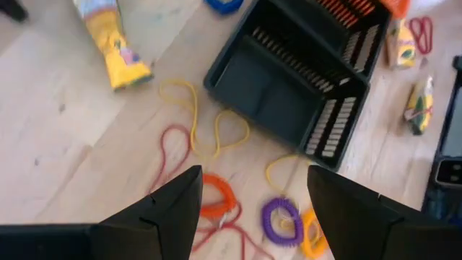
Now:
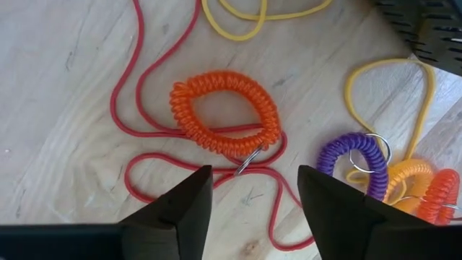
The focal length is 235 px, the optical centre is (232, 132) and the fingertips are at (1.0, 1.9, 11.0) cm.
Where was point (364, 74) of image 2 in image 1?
[275, 165]
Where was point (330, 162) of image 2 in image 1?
[268, 216]
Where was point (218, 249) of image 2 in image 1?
out of view
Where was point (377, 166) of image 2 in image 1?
[295, 216]
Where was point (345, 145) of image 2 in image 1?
[273, 205]
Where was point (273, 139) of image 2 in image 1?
[234, 205]
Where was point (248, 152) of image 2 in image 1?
[221, 214]
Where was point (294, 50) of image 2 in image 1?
[237, 160]
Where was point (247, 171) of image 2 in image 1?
[223, 228]
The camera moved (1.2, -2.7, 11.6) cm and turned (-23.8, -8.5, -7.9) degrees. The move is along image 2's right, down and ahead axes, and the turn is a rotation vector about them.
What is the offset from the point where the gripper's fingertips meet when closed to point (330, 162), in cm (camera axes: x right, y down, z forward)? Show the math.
Match in image 1: (268, 216)
Lens distortion: small, but the shift is too small to rely on once the turn is undone
Depth: about 14.1 cm
Right of the camera = (x - centre x) * depth / focal length = (330 - 232) * 14.1 / 235 = 5.9 cm
Down from the camera = (y - centre y) * depth / focal length = (162 - 132) * 14.1 / 235 = 1.8 cm
Offset = (right, down, depth) - fingertips = (5.9, 1.8, 14.1) - (1.0, 1.9, 11.0) = (4.9, -0.1, 3.1) cm
Would closing now pinch that exact spot? no
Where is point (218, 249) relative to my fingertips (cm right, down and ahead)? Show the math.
Match in image 1: out of view, so can't triangulate
Depth: about 15.5 cm
Right of the camera = (x - centre x) * depth / focal length = (218 - 232) * 15.5 / 235 = -0.9 cm
Down from the camera = (y - centre y) * depth / focal length = (249 - 132) * 15.5 / 235 = 7.7 cm
Offset = (right, down, depth) - fingertips = (-0.9, 7.7, 15.5) - (1.0, 1.9, 11.0) = (-1.9, 5.8, 4.5) cm
Would closing now pinch that exact spot? no
